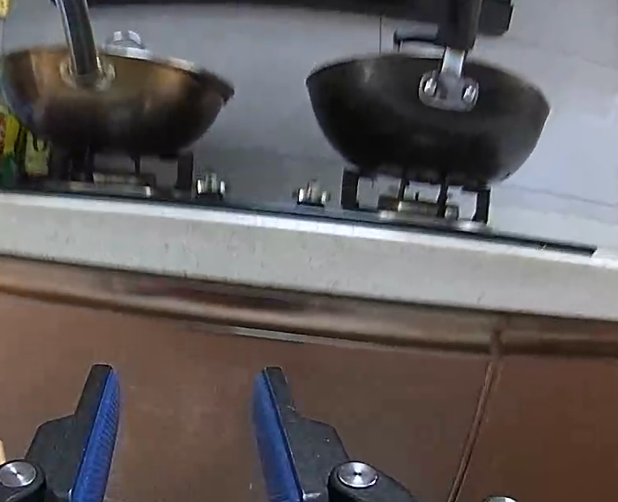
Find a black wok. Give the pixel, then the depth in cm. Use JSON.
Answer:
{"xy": [424, 113], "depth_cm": 51.5}

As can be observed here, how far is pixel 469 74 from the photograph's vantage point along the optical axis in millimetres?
473

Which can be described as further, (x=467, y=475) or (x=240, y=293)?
(x=467, y=475)

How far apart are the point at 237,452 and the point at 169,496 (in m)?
0.078

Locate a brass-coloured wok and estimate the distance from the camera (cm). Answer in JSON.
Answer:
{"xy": [117, 95], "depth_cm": 52.5}

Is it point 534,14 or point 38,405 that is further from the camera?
point 534,14

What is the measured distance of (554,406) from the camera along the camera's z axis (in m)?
0.388

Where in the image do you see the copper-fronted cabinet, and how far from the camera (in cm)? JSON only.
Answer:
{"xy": [176, 373], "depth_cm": 36.8}

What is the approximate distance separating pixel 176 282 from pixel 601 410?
398 millimetres

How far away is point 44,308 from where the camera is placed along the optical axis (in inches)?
14.04

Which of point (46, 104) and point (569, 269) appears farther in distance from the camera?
point (46, 104)

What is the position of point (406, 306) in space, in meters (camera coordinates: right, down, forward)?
(0.073, 0.040, 0.366)

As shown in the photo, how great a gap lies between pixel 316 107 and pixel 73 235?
0.388m

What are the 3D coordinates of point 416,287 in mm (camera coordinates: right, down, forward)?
(79, 26, 358)

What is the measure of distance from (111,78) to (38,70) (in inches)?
3.92

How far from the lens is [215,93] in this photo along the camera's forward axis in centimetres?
61.6

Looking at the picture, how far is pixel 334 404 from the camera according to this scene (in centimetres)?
37.6

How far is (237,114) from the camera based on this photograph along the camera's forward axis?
3.008ft

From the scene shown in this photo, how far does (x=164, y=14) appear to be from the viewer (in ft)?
2.908

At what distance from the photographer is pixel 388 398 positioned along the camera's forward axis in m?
0.378
